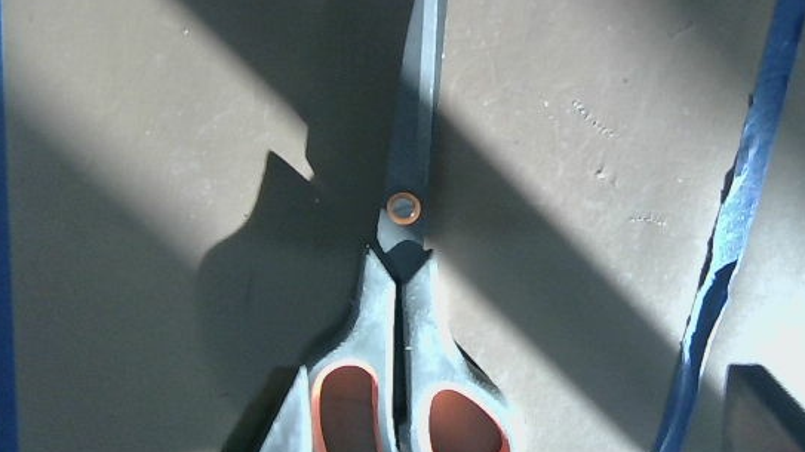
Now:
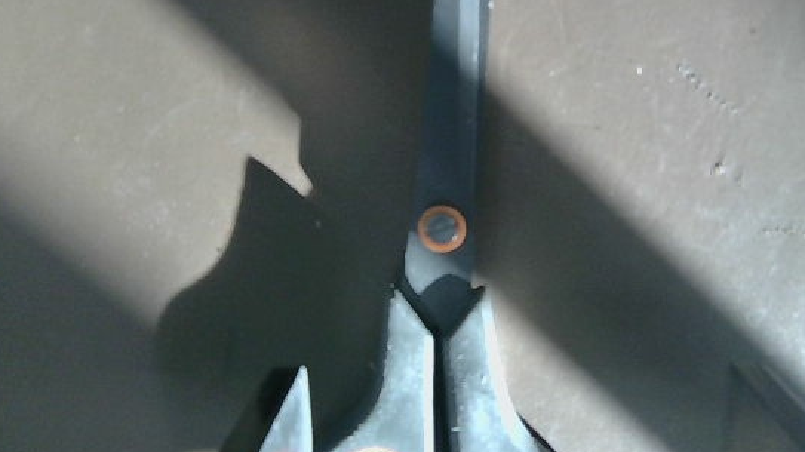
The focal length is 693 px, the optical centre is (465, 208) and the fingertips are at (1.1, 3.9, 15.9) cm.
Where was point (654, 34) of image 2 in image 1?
[557, 80]
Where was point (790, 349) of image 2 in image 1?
[648, 302]
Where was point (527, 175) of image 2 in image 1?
[465, 173]
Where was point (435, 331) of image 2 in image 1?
[396, 279]
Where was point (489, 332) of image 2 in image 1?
[435, 282]
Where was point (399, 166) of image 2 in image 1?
[376, 163]
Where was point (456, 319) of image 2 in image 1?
[411, 272]
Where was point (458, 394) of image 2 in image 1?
[411, 324]
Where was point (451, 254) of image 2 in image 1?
[410, 225]
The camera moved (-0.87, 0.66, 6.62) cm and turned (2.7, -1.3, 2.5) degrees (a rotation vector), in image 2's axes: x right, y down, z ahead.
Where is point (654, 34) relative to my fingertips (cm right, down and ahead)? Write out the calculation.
Match in image 1: (557, 80)
Lens distortion: small
Corrected for the turn = (557, 80) rotated by (-2.7, 1.3, -2.5) degrees = (567, 109)
Parallax in x = 567 - 654 = -87 px
Pixels from centre = 567 - 465 = 102 px
Depth = (focal length · move right - pixels from centre · move ahead) / parallax = (693 · (-0.87) - 102 · 6.62) / (-87) = (-602.91 - 675.24) / (-87) = -1278.15 / (-87) = 14.7 cm
Right of the camera = (x - centre x) · depth / focal length = (654 - 465) · 14.7 / 693 = 4.0 cm
Down from the camera = (y - centre y) · depth / focal length = (34 - 208) · 14.7 / 693 = -3.7 cm
Offset = (right, down, depth) - fingertips = (4.0, -3.7, 14.7) - (1.1, 3.9, 15.9) = (2.9, -7.6, -1.2) cm
Between the fingers? no
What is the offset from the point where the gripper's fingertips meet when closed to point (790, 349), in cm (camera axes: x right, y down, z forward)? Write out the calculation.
Match in image 1: (648, 302)
Lens distortion: small
Corrected for the turn = (648, 302) rotated by (-2.7, 1.3, -2.5) degrees = (671, 328)
Parallax in x = 671 - 790 = -119 px
Pixels from centre = 671 - 465 = 206 px
Depth = (focal length · move right - pixels from centre · move ahead) / parallax = (693 · (-0.87) - 206 · 6.62) / (-119) = (-602.91 - 1363.72) / (-119) = -1966.63 / (-119) = 16.5 cm
Right of the camera = (x - centre x) · depth / focal length = (790 - 465) · 16.5 / 693 = 7.7 cm
Down from the camera = (y - centre y) · depth / focal length = (349 - 208) · 16.5 / 693 = 3.4 cm
Offset = (right, down, depth) - fingertips = (7.7, 3.4, 16.5) - (1.1, 3.9, 15.9) = (6.6, -0.5, 0.6) cm
Between the fingers? no
